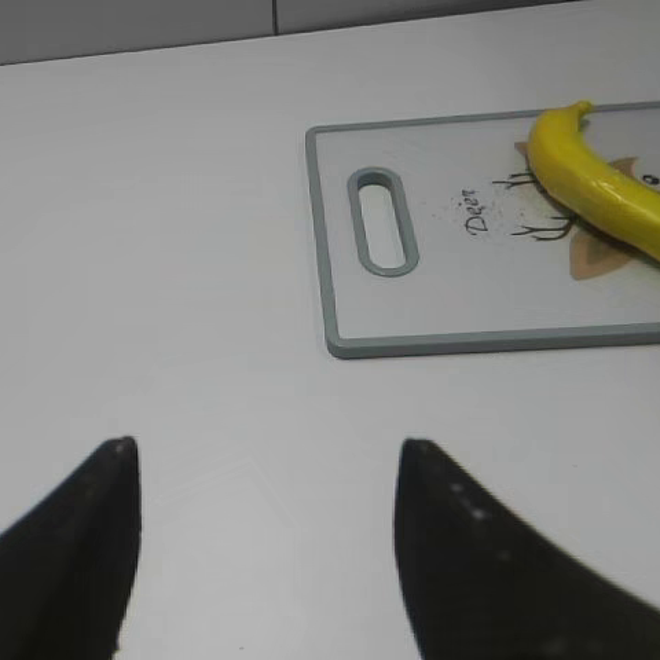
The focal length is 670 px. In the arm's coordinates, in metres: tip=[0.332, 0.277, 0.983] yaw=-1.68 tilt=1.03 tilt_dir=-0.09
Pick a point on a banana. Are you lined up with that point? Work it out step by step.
Banana: pixel (630, 212)
Spot straight below the gripper: below the picture
Gap right in the picture ~ 0.225 m
Gap up in the picture ~ 0.268 m
Picture right, in the arm's axes = (cos(yaw), sin(yaw)) = (cos(-1.68), sin(-1.68)) = (-0.109, -0.994)
Picture up, in the arm's axes = (-sin(yaw), cos(yaw)) = (0.994, -0.109)
Move = gap right * picture right + gap up * picture up = 0.225 * (-0.109, -0.994) + 0.268 * (0.994, -0.109) = (0.242, -0.253) m
Goal = tip + move = (0.332, 0.277) + (0.242, -0.253) = (0.574, 0.024) m
Distance to move = sqrt(0.242**2 + (-0.253)**2) = 0.350 m
Lined up (within 0.02 m)? 0.350 >= 0.02, so no
